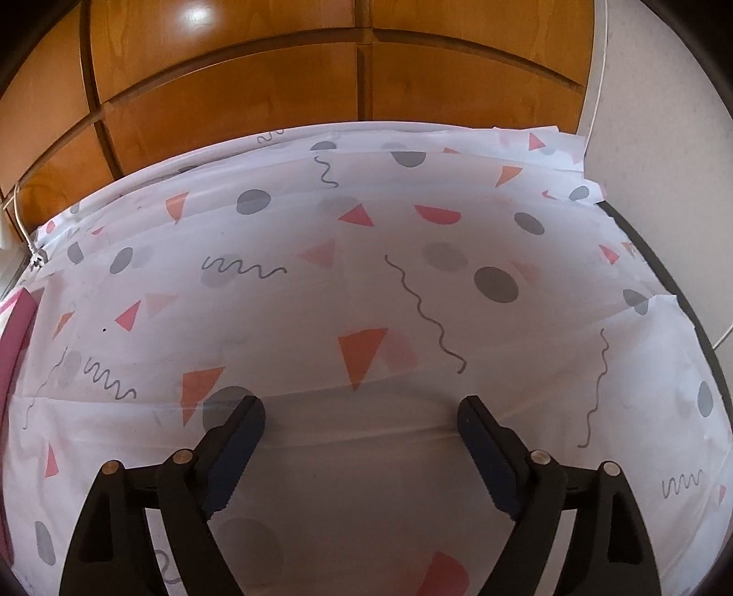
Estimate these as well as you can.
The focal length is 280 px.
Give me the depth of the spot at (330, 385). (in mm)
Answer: That's 123 millimeters.
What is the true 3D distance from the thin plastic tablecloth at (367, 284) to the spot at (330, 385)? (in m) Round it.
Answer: Looks like 0.06 meters.
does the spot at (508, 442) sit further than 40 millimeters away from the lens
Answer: Yes
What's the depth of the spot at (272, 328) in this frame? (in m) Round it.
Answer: Roughly 0.14 meters from the viewpoint.
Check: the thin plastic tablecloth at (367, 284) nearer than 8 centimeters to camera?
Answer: No
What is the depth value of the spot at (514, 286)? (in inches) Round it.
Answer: That's 6 inches.
